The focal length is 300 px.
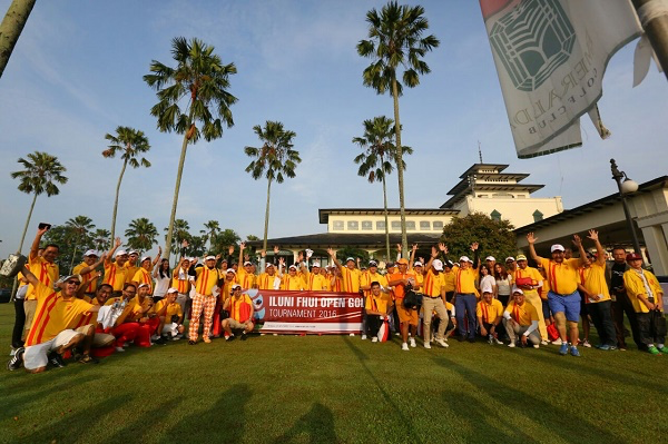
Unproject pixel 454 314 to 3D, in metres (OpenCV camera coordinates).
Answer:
(2.97, 2.28, 7.47)

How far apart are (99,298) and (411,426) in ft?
20.1

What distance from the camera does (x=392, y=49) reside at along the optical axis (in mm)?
15922

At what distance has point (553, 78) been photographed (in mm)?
2012

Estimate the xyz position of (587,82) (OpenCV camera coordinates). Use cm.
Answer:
(147, -81, 176)

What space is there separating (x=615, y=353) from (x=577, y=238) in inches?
86.3

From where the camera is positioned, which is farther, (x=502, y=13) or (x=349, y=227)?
(x=349, y=227)

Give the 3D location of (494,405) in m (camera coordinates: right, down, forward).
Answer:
(1.72, 1.96, 3.23)

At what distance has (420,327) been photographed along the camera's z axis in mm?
7891

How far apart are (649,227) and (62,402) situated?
21660 millimetres

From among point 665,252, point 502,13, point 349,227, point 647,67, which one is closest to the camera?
point 647,67

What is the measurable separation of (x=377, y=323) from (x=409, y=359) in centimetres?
217

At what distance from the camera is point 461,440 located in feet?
8.33

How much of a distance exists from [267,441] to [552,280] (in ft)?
20.3

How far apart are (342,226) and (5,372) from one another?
34.3 meters

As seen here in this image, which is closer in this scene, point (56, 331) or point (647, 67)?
point (647, 67)

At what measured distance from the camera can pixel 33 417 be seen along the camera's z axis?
2959 mm

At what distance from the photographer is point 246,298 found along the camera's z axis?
7.64 metres

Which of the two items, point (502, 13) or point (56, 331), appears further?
point (56, 331)

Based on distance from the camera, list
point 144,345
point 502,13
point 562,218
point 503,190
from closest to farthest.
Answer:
1. point 502,13
2. point 144,345
3. point 562,218
4. point 503,190

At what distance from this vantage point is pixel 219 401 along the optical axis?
11.0 feet

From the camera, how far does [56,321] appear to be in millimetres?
4941

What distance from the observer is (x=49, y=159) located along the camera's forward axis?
29.5 metres
